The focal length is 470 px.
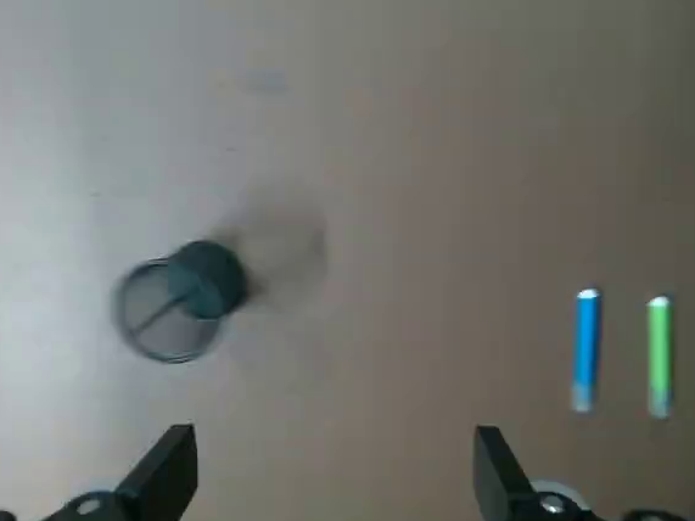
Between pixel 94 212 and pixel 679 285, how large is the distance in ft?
1.942

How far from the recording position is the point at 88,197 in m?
0.466

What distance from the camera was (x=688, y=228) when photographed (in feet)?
1.483

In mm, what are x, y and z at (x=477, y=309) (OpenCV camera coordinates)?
(134, 51, 479)

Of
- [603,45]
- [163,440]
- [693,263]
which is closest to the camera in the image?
[163,440]

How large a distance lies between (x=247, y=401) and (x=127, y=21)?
1.268 ft

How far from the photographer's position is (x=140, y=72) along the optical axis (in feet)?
1.436

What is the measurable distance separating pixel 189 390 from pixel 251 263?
0.159 meters

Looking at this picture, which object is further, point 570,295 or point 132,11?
point 570,295

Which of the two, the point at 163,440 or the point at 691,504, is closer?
the point at 163,440

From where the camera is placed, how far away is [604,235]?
0.457m

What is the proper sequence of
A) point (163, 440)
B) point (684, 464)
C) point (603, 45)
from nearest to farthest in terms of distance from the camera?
point (163, 440) < point (603, 45) < point (684, 464)

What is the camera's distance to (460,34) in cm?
42.0

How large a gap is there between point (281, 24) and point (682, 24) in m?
0.359

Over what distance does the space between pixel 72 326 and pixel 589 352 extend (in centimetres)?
54.1

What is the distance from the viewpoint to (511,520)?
0.091 m

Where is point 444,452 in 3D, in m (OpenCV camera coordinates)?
(0.109, 0.214, 0.518)

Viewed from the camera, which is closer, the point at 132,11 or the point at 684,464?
the point at 132,11

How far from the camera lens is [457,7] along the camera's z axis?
41.5 centimetres

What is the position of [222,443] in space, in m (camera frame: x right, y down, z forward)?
(-0.139, 0.204, 0.524)

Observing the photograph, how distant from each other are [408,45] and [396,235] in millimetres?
174

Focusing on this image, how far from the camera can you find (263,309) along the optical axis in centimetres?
48.7

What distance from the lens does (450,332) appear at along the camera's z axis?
48.6 centimetres
